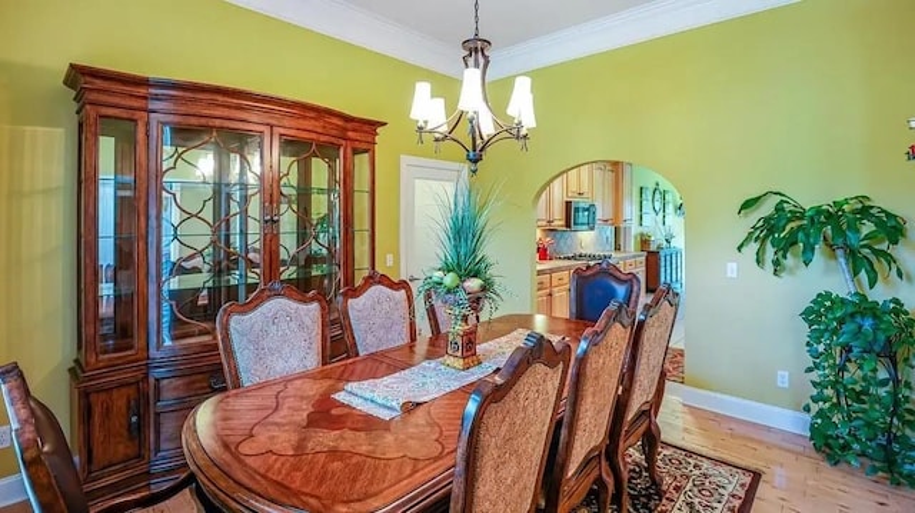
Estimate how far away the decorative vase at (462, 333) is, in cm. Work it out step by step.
Edge pixels: (457, 306), (461, 369)
Actual size ≈ 28.5 cm
Size in pixels = √((461 - 457)² + (369 - 306)²) = 63 px
Focal length ≈ 490 px
Distance = focal length × actual size / size in pixels = 490 × 28.5 / 63 = 221.7 cm
